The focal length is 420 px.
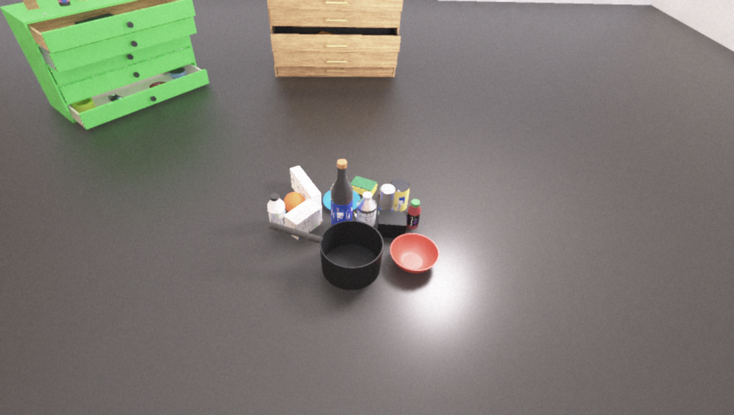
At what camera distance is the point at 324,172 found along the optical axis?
1.747 meters

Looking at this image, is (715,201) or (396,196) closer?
(396,196)

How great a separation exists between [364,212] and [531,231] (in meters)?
0.630

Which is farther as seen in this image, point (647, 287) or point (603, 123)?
point (603, 123)

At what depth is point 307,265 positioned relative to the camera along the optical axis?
1380 mm

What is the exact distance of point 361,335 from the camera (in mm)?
1204

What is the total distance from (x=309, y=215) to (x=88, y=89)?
129.6 cm

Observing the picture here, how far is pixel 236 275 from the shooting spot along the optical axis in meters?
1.338

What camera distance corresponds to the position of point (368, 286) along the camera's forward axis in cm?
133.0

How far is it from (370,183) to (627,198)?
3.484ft

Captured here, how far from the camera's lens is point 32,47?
1722mm

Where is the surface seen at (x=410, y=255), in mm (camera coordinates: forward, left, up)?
(1429, -150, -165)

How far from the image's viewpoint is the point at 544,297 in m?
1.330

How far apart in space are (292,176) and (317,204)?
196mm

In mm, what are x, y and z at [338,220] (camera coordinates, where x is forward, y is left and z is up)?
(1432, 100, -43)

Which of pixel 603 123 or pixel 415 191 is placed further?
pixel 603 123

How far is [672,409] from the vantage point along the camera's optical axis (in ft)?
3.572
